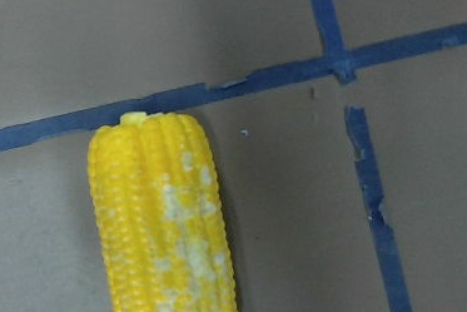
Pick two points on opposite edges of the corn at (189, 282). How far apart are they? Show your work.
Physical size ≈ 5.0 cm
Endpoints: (112, 296), (234, 275)
Apparent size = √((234 - 112)² + (296 - 275)²) = 124 px
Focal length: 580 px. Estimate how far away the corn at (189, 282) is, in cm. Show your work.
Depth = focal length × physical size / apparent size = 580 × 5.0 / 124 = 23.4 cm
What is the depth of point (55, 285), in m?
0.264
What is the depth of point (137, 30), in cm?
26.5
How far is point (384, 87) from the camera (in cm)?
26.7
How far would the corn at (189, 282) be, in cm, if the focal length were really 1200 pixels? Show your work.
Depth = focal length × physical size / apparent size = 1200 × 5.0 / 124 = 48.4 cm
